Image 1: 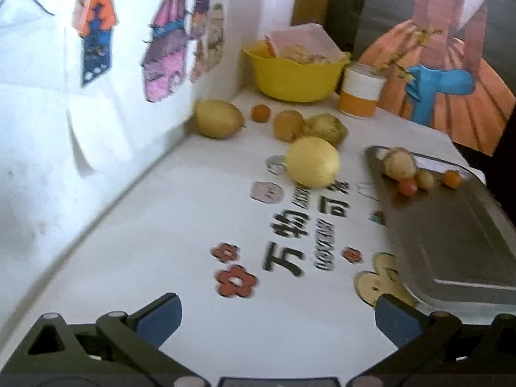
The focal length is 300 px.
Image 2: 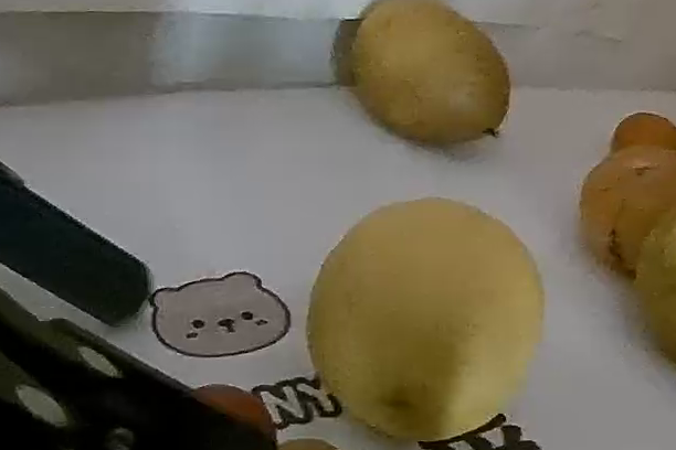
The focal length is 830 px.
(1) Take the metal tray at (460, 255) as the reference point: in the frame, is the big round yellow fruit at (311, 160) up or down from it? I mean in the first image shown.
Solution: up
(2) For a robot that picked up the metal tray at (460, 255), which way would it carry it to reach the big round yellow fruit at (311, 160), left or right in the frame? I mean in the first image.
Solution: left
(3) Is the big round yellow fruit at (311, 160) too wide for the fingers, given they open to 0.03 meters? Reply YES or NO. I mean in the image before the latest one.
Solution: YES
